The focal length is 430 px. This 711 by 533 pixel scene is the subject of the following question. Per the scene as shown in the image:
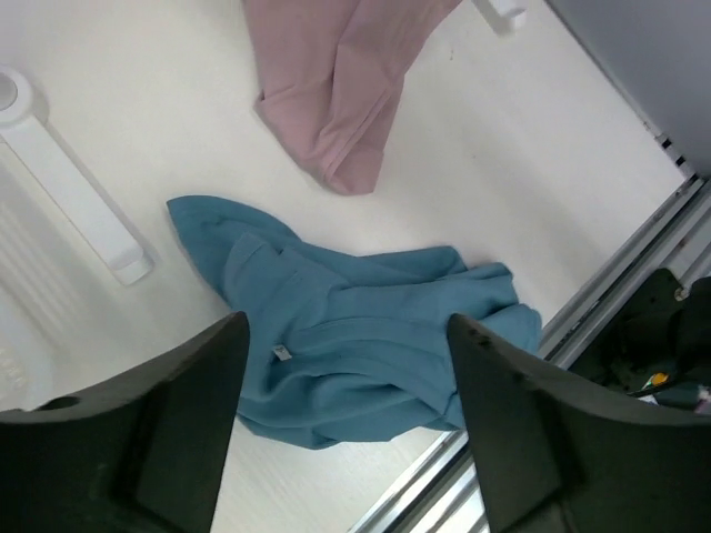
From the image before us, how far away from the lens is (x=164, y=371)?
3.72 inches

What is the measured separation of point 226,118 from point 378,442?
32.7cm

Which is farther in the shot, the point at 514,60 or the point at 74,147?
the point at 514,60

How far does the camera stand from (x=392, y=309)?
0.370 meters

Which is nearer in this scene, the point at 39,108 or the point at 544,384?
the point at 544,384

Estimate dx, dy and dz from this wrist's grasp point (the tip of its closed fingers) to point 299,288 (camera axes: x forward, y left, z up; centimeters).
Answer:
(20.6, 4.5, 0.5)

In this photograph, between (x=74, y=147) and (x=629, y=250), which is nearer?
(x=74, y=147)

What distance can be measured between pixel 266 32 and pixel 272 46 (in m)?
0.016

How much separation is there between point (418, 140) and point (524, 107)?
15.1 cm

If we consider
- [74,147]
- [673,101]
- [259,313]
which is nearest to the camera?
[259,313]

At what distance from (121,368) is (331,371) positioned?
0.168 metres

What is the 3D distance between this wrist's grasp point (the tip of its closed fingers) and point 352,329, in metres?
0.211

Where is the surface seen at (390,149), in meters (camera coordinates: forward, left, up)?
(0.448, -0.034, 0.126)

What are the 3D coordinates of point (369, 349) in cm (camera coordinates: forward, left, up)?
(36.0, -1.0, -6.5)

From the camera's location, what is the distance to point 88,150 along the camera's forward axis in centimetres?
37.3

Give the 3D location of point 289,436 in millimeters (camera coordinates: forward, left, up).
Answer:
(344, 54, -133)

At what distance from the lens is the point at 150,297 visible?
1.181 feet

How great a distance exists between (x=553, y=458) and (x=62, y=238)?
0.396 m

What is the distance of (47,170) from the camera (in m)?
0.345

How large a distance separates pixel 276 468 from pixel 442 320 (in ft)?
0.612

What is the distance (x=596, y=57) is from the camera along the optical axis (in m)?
0.596

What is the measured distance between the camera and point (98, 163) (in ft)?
1.221

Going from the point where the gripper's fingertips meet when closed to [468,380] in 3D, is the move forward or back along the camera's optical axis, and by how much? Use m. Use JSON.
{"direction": "back", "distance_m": 0.019}

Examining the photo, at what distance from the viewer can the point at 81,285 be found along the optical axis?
0.349m

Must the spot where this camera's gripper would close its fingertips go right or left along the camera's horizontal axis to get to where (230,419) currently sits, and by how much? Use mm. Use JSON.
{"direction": "left", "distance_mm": 37}

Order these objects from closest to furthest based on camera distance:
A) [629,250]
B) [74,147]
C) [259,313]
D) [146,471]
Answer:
[146,471] < [259,313] < [74,147] < [629,250]

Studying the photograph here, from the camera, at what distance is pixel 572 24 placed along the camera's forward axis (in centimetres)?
59.4
